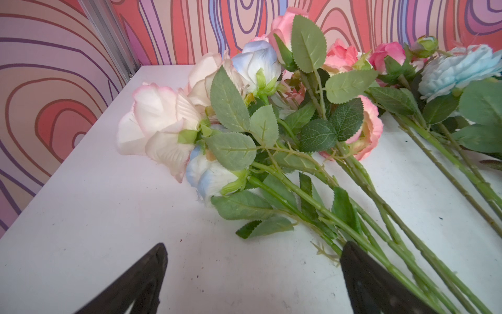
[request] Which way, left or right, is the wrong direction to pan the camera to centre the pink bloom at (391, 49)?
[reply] left
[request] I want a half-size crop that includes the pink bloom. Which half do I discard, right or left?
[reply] left
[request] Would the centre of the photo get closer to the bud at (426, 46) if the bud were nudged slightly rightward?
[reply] no
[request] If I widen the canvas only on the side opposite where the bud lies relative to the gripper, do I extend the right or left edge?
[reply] left
